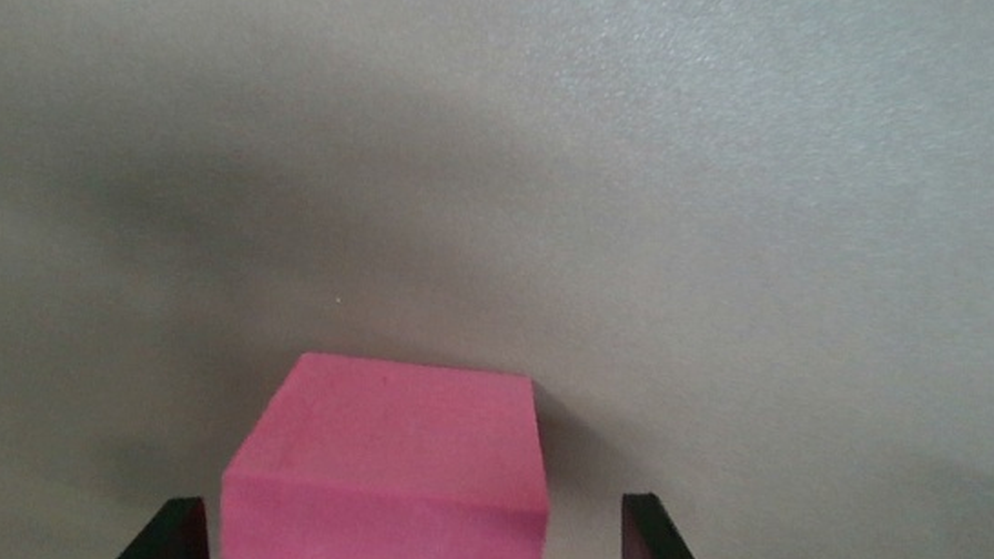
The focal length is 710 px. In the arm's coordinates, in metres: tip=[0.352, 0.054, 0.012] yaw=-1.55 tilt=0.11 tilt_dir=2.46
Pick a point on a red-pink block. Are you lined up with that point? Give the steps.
Red-pink block: pixel (386, 528)
Going straight down, the gripper lands at: (416, 505)
Gap right in the image ≈ 0.000 m
Gap up in the image ≈ 0.020 m (measured parallel to the ground, though from here the point appears below the landing spot)
Image right, in the arm's axes = (cos(yaw), sin(yaw)) = (cos(-1.55), sin(-1.55)) = (0.021, -1.000)
Image up, in the arm's axes = (-sin(yaw), cos(yaw)) = (1.000, 0.021)
Move = gap right × image right + gap up × image up = 0.000 × (0.021, -1.000) + 0.020 × (1.000, 0.021) = (0.020, 0.000) m
Target = tip + move = (0.352, 0.054) + (0.020, 0.000) = (0.372, 0.054) m
Length of the move = √(0.020² + 0.000²) = 0.02000 m
Lined up (within 0.02 m)? 0.02000 ≥ 0.02, so no
